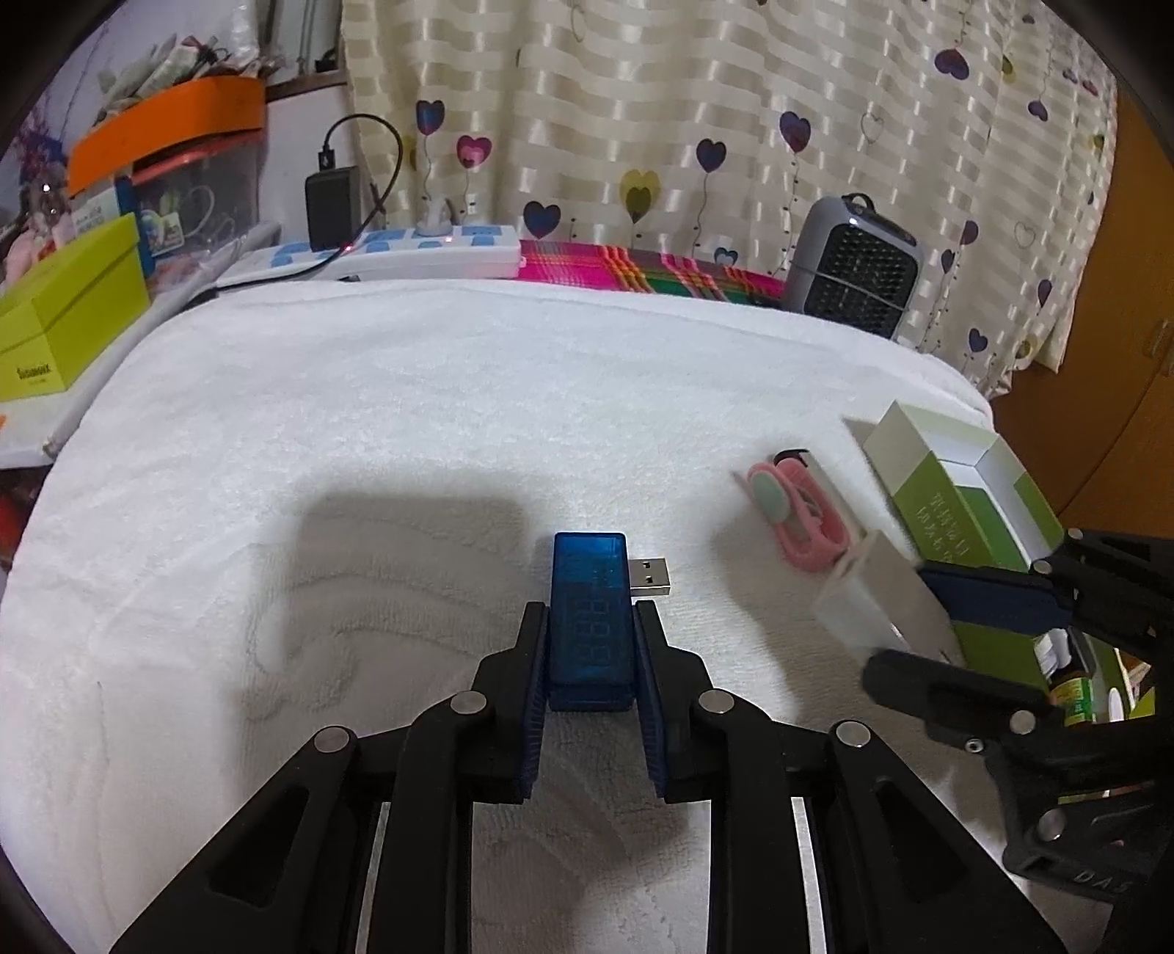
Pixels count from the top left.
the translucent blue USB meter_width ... 2.2 centimetres
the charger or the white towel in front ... the charger
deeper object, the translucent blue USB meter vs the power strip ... the power strip
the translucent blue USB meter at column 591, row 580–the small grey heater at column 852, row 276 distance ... 34.6 centimetres
